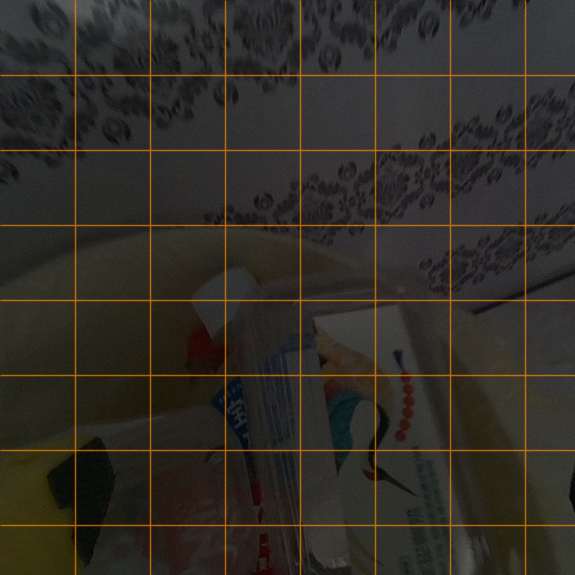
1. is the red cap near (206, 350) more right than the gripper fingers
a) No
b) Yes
a) No
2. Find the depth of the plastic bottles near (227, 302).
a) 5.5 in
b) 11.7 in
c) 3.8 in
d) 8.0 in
d) 8.0 in
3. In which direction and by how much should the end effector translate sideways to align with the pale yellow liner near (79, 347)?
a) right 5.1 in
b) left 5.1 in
b) left 5.1 in
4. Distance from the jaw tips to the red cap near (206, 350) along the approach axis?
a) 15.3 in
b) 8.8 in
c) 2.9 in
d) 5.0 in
d) 5.0 in
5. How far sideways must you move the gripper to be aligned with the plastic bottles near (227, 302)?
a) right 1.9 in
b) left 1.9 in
b) left 1.9 in
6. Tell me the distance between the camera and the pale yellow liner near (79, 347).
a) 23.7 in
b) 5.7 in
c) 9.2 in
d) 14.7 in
c) 9.2 in
